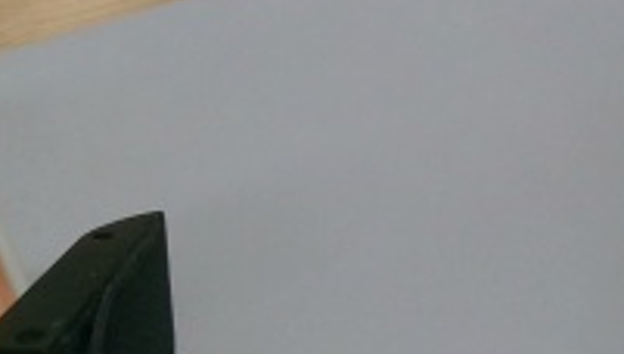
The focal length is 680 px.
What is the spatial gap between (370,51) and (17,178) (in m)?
0.17

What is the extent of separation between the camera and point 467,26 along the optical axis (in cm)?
36.0

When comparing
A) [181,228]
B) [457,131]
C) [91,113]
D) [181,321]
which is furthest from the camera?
[457,131]

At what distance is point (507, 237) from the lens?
0.29 meters

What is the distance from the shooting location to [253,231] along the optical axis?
0.27 metres

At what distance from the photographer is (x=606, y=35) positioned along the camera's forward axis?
37.7 centimetres

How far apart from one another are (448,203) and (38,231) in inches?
6.61

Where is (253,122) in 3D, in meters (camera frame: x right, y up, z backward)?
(-0.026, 0.023, -0.302)

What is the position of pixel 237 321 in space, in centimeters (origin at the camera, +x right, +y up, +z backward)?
(-2.8, -5.4, -25.0)

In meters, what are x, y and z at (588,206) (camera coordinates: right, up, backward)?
(0.128, -0.014, -0.309)

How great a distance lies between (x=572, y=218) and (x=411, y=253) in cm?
8.2

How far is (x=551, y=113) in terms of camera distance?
1.105 ft

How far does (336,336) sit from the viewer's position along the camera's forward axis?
0.25 metres

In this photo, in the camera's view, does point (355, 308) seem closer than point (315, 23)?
Yes

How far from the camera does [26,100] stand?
0.29 metres

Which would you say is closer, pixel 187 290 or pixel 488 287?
pixel 187 290

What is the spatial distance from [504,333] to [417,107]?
0.12m

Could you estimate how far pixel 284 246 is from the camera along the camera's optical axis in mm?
270

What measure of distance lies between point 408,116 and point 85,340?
26.2 cm

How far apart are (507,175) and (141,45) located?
0.18 metres

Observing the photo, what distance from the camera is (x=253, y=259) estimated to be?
0.869 feet

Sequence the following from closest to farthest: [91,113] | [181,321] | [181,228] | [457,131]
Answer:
[181,321]
[181,228]
[91,113]
[457,131]

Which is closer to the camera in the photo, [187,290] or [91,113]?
[187,290]
